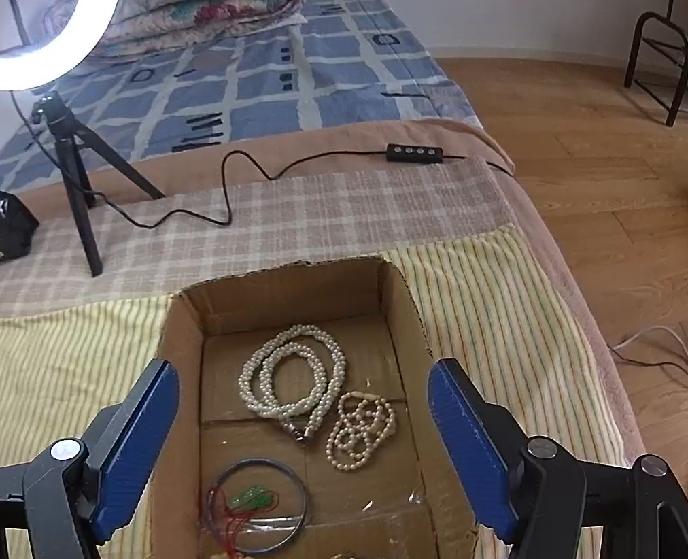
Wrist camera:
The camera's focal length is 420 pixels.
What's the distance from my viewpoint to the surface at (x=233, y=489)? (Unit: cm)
25.4 cm.
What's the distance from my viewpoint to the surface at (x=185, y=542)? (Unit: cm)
21.2 cm.
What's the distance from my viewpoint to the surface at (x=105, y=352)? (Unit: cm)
32.9 cm.
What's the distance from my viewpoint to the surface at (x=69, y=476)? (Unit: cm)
6.2 cm.
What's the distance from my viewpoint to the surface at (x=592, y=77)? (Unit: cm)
137.3 cm.
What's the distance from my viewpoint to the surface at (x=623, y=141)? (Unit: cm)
107.3 cm.
